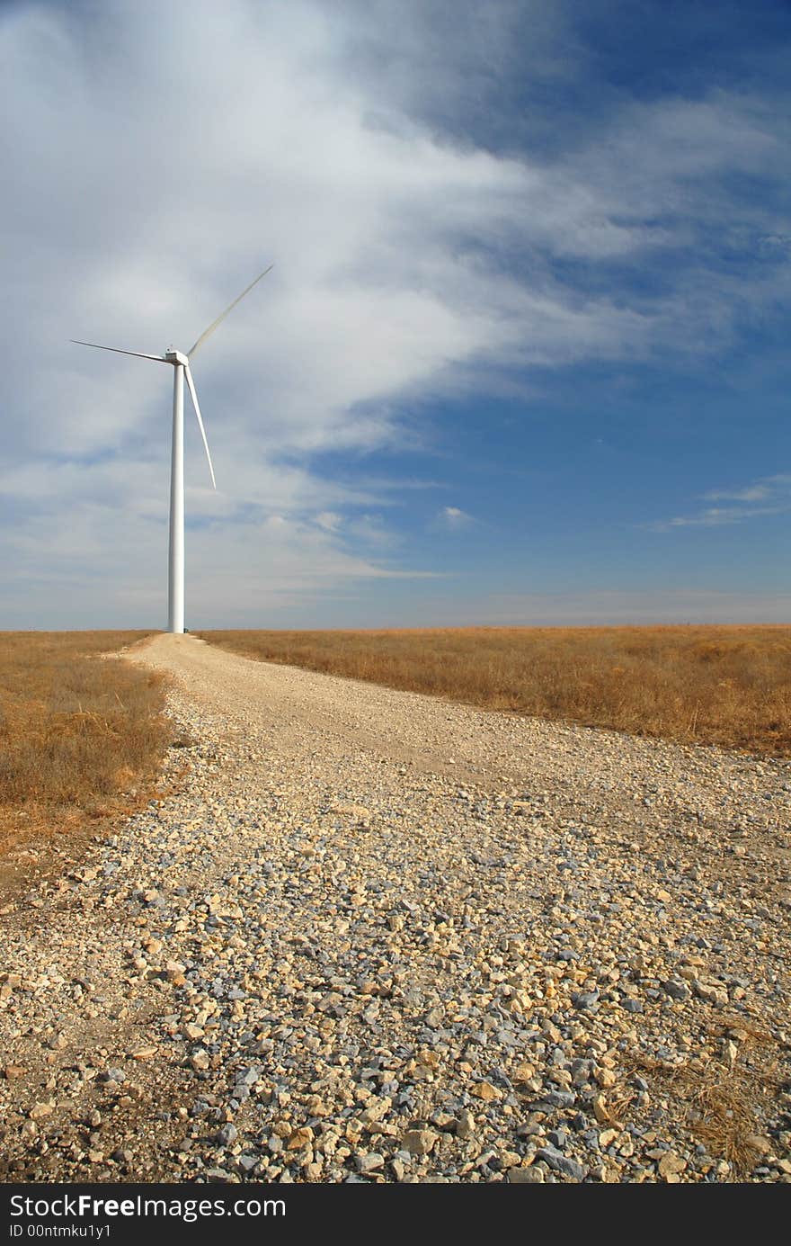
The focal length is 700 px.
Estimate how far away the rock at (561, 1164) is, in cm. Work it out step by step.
Endpoints: (537, 1149), (584, 1179)
Real size ≈ 26.7 cm
Size in the image = sqrt((584 - 537)^2 + (1179 - 1149)^2) = 56 px
Depth = focal length * real size / size in the image = 700 * 26.7 / 56 = 333.8 cm
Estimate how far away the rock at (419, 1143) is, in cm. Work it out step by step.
Endpoints: (401, 1141), (437, 1141)
Real size ≈ 18.2 cm
Size in the image = 437 - 401 = 36 px
Depth = focal length * real size / size in the image = 700 * 18.2 / 36 = 353.9 cm
